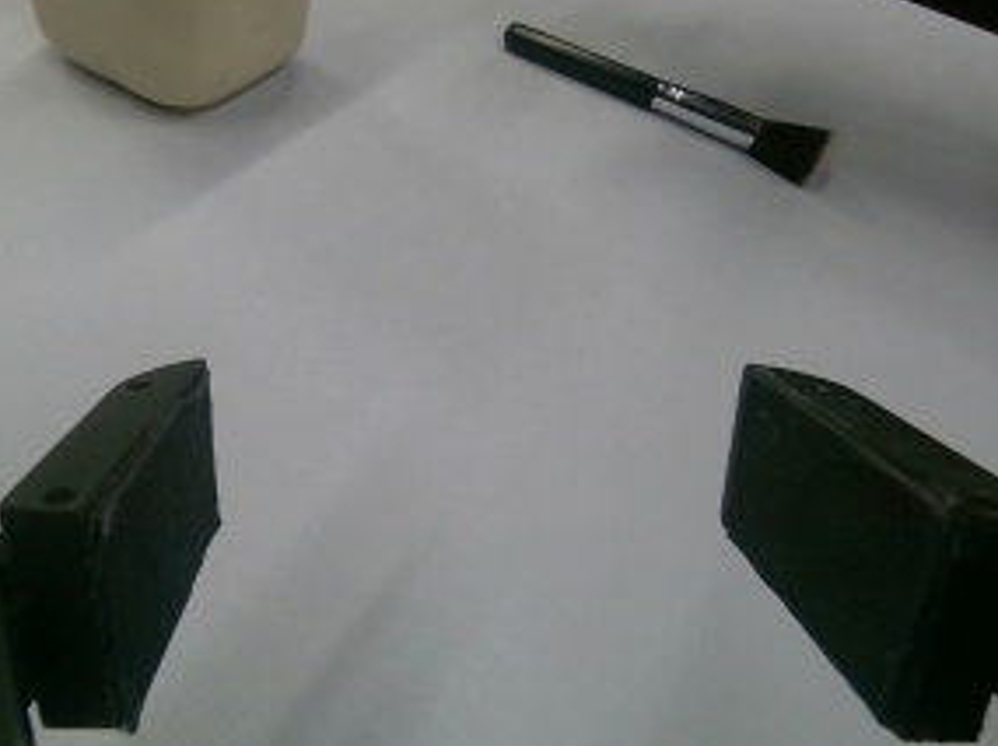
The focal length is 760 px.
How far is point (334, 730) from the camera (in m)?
0.152
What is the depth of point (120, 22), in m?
0.247
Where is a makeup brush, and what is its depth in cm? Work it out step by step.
Location: (786, 148)
Opposite edges: (510, 51), (821, 161)
Span in pixels = √((821 − 510)² + (161 − 51)²) = 330 px
Actual span ≈ 13.9 cm
Depth = focal length × actual span / span in pixels = 760 × 13.9 / 330 = 32.0 cm
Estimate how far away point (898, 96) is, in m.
0.378
